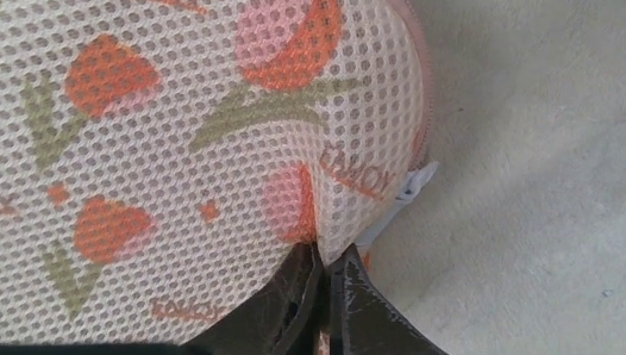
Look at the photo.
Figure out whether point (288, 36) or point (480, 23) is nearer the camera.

point (288, 36)

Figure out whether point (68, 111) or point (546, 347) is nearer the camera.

point (68, 111)

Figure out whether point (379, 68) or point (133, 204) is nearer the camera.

point (379, 68)

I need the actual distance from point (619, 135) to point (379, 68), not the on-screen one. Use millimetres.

81 mm

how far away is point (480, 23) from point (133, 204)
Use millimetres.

109 mm

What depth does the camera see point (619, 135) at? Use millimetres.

143 mm

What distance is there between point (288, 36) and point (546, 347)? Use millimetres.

129 mm

